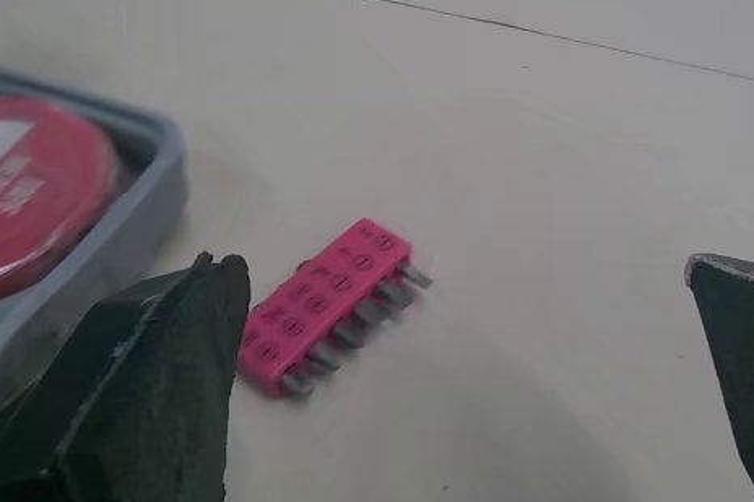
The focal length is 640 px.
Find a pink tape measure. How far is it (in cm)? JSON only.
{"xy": [351, 286], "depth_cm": 14.6}
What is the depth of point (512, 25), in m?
0.246
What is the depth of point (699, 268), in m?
0.095
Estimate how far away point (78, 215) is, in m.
0.130
